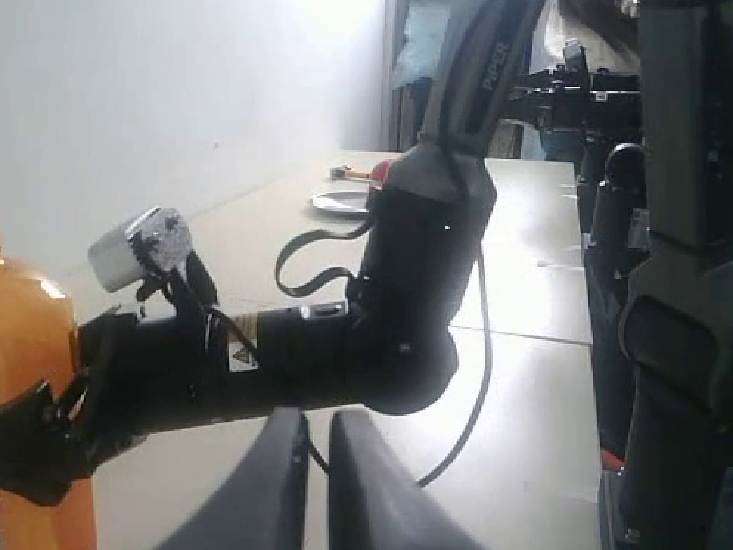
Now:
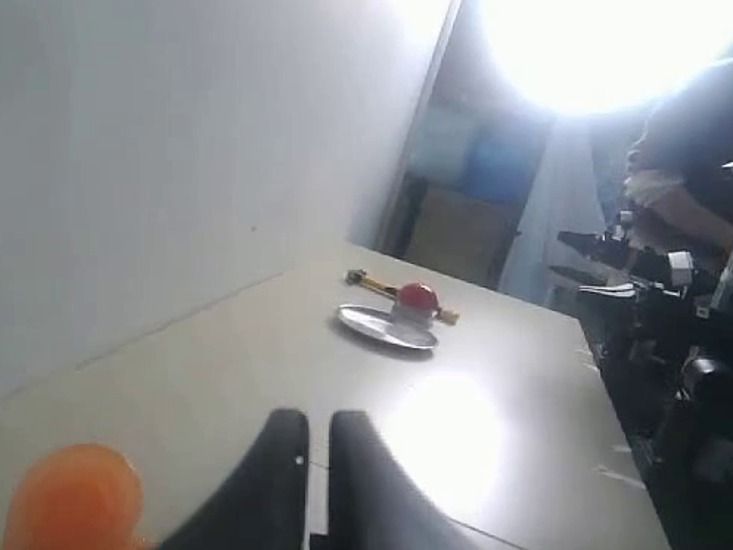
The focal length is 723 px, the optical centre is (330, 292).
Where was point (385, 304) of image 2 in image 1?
[364, 187]
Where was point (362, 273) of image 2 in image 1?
[345, 168]
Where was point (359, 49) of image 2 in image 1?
out of view
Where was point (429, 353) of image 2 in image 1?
hidden
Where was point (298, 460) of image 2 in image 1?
on the gripper
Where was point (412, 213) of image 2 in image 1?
[421, 114]
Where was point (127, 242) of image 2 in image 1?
[79, 166]
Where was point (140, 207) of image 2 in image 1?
[81, 134]
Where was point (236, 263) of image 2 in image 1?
[208, 178]
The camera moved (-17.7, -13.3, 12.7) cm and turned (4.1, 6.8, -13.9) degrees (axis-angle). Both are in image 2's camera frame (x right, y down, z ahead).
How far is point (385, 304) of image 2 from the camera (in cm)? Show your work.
Match in image 1: (364, 187)
Lens distortion: small
Without the rotation = (364, 187) rotated by (-4.1, -6.8, 13.9) degrees = (297, 240)
Disparity in x = 297 - 385 = -88 px
Pixels from centre = 297 - 330 = -33 px
Depth = (focal length * move right - pixels from centre * move ahead) / disparity = (723 * (-17.7) - (-33) * 12.7) / (-88) = (-12797.1 - (-419.1)) / (-88) = -12378 / (-88) = 140.7 cm
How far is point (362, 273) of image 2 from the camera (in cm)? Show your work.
Match in image 1: (345, 168)
Lens distortion: small
Without the rotation = (345, 168) rotated by (-4.1, -6.8, 13.9) degrees = (283, 217)
Disparity in x = 283 - 362 = -79 px
Pixels from centre = 283 - 330 = -47 px
Depth = (focal length * move right - pixels from centre * move ahead) / disparity = (723 * (-17.7) - (-47) * 12.7) / (-79) = (-12797.1 - (-596.9)) / (-79) = -12200.2 / (-79) = 154.4 cm
